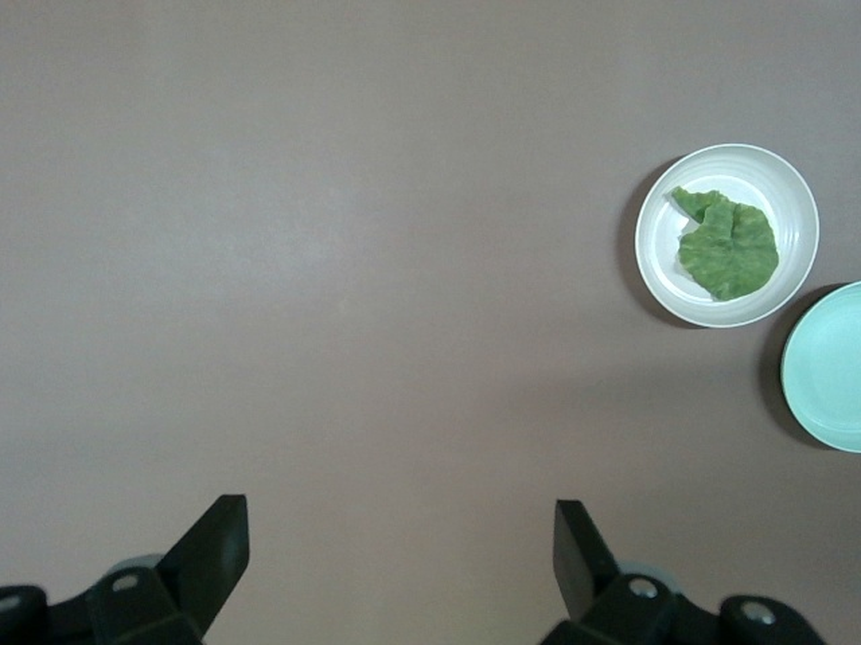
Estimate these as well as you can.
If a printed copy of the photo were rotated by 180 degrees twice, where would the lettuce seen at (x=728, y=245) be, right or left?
Right
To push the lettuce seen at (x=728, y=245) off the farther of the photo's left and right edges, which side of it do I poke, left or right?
Right
